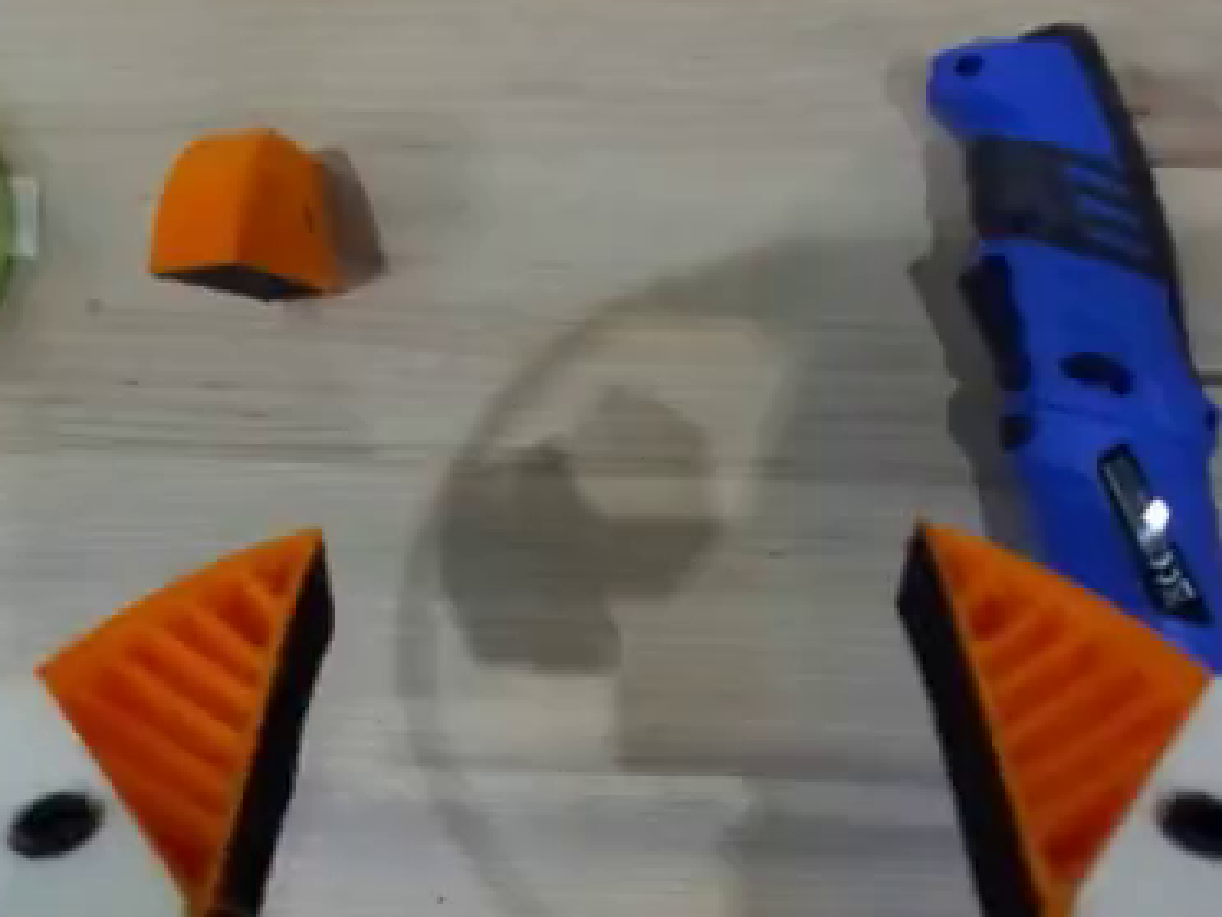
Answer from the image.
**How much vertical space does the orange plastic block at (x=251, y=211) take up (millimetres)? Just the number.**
88

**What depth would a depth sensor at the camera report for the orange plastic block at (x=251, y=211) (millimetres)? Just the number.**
274

